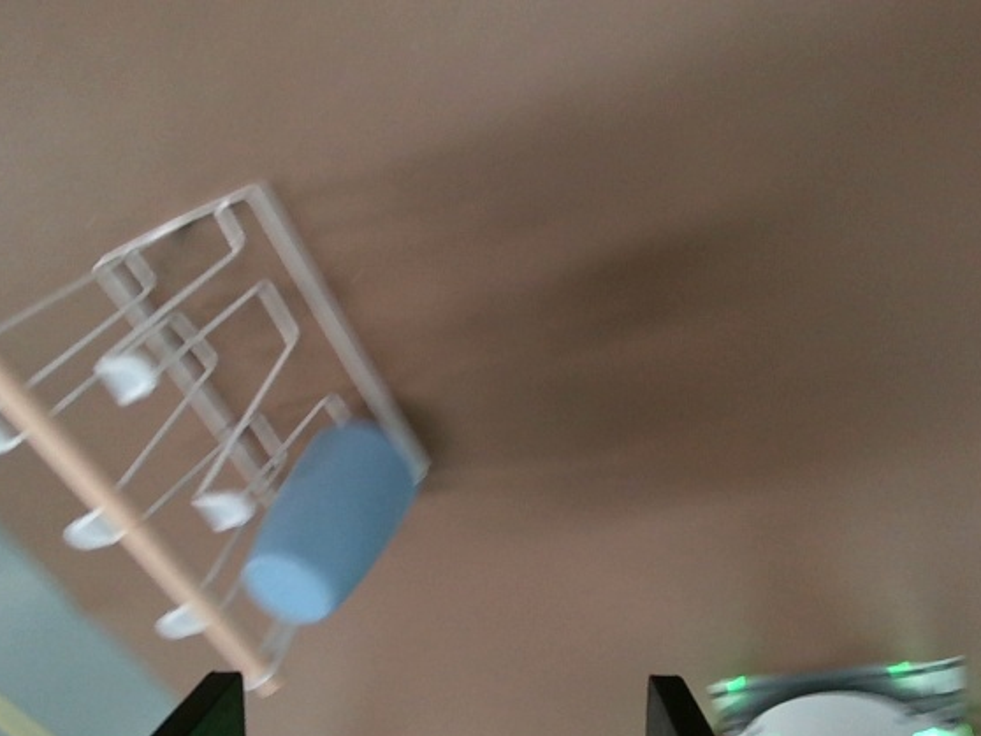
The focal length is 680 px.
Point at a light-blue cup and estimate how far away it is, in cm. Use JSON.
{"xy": [348, 492], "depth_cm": 39.7}
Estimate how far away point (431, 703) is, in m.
0.677
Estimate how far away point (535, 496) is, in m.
0.501
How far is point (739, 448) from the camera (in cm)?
45.0
